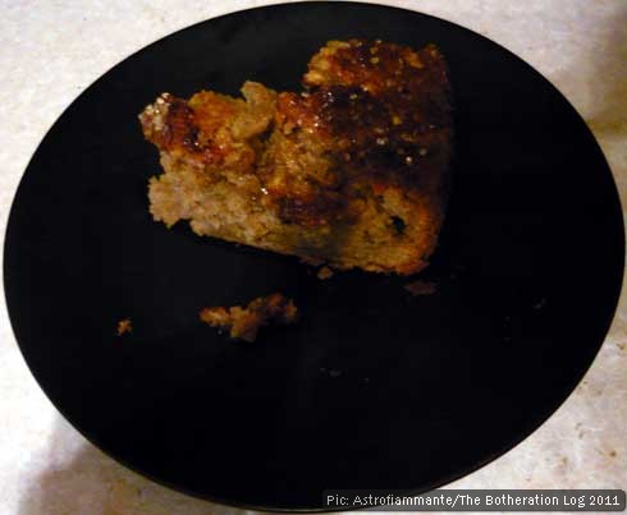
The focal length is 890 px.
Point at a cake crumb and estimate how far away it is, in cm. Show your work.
Position in the image: (251, 316)
Opposite edges: (202, 321), (297, 308)
Apparent size = sqrt((297 - 202)**2 + (321 - 308)**2) = 96 px
Real size ~ 3.0 cm
Depth = focal length * real size / apparent size = 890 * 3.0 / 96 = 27.8 cm
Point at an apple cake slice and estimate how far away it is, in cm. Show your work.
Position in the image: (316, 160)
Opposite edges: (150, 180), (449, 147)
Apparent size = sqrt((449 - 150)**2 + (180 - 147)**2) = 301 px
Real size ~ 9.6 cm
Depth = focal length * real size / apparent size = 890 * 9.6 / 301 = 28.4 cm
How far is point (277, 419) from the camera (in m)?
0.259
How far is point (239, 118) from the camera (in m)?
0.285
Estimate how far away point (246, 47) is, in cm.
32.8
